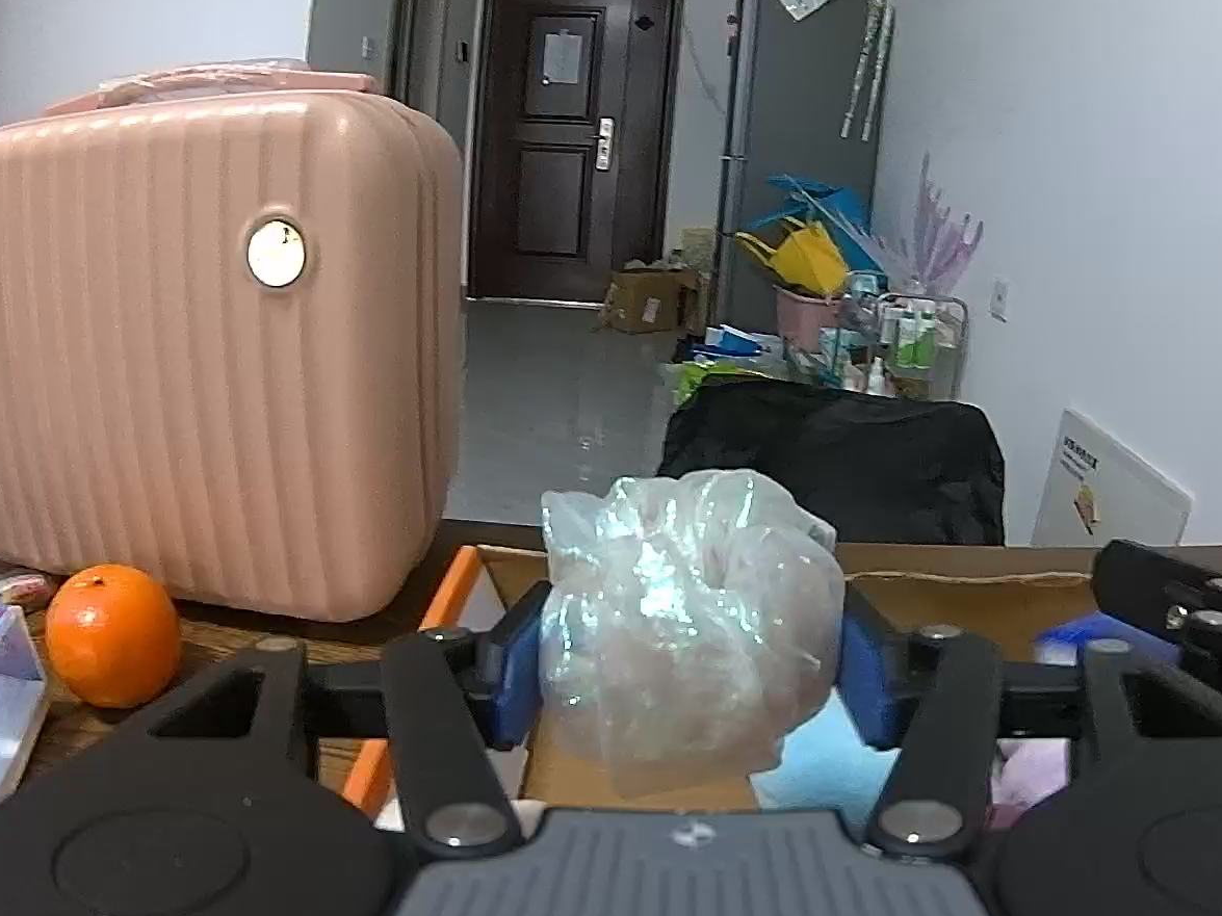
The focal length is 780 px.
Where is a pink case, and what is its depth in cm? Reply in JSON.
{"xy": [121, 394], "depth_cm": 26.3}
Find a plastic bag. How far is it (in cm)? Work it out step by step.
Pixel: (693, 605)
Opposite edges: (541, 633), (838, 633)
Apparent span = 838 - 541 = 297 px
Actual span ≈ 4.7 cm
Depth = focal length * actual span / apparent span = 780 * 4.7 / 297 = 12.3 cm
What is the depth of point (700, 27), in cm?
404.7
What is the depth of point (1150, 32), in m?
1.038
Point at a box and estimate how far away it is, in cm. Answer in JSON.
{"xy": [647, 301], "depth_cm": 406.6}
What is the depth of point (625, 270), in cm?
415.0
